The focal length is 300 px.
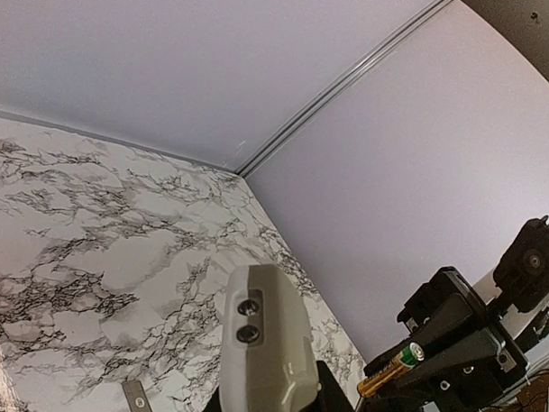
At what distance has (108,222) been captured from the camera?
0.403 m

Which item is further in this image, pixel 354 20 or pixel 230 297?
pixel 354 20

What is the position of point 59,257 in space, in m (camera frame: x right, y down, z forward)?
(-0.257, 0.059, 0.298)

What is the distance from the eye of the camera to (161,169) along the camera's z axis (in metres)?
0.609

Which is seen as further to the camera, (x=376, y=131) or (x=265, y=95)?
(x=376, y=131)

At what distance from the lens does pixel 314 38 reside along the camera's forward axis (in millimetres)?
668

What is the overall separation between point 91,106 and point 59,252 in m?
0.310

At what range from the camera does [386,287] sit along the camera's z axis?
776 millimetres

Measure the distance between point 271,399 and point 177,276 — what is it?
1.403 feet

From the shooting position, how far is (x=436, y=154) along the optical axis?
741mm

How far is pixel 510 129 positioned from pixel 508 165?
0.341 feet

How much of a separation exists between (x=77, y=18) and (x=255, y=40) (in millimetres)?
365

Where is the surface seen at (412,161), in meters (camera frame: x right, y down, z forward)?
(0.377, -0.123, 0.771)

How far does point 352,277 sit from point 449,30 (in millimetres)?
817

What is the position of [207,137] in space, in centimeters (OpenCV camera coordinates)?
(-17.2, -17.8, 76.4)

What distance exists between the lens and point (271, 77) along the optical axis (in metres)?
0.710

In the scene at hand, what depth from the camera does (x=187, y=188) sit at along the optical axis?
0.644 metres

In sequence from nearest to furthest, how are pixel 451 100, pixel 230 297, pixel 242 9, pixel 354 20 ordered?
pixel 230 297 → pixel 242 9 → pixel 354 20 → pixel 451 100

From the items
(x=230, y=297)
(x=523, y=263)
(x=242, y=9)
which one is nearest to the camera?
(x=230, y=297)

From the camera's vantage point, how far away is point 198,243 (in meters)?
0.547

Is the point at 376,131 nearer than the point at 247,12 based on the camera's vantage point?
No

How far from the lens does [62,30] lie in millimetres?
331

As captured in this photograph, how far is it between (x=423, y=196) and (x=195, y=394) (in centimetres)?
71.0
